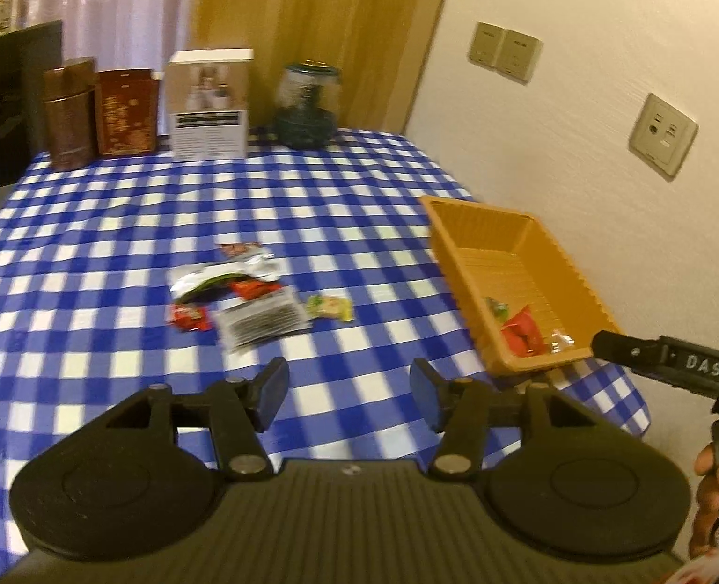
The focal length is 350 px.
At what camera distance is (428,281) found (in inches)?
16.91

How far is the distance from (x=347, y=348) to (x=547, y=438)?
0.902 feet

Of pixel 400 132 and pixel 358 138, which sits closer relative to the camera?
pixel 358 138

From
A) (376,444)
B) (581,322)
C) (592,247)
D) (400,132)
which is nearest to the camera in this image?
(376,444)

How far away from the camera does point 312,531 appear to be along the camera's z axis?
0.045 m

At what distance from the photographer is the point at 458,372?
1.108 feet

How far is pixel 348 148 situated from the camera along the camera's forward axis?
2.226 ft

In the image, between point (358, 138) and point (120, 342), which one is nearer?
point (120, 342)

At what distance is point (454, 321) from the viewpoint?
39.0 cm

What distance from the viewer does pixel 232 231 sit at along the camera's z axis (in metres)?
0.421

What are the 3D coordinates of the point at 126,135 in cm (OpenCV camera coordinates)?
(-40.8, -27.3, 46.6)

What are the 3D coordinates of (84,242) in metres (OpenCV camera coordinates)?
(-0.350, -0.060, 0.339)

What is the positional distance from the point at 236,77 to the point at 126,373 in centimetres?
45.5

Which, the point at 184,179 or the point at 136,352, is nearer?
the point at 136,352

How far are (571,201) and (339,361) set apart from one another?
41.8cm

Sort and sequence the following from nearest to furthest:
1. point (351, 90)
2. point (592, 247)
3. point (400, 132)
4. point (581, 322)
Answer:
point (581, 322) → point (592, 247) → point (351, 90) → point (400, 132)

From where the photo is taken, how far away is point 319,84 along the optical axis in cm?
54.4

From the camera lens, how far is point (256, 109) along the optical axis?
632 millimetres

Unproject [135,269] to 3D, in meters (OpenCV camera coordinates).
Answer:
(-0.254, -0.023, 0.338)

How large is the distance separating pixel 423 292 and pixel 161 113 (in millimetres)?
573

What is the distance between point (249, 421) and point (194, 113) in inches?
22.11

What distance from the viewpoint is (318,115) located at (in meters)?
0.593

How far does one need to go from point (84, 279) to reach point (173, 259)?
11.5 cm
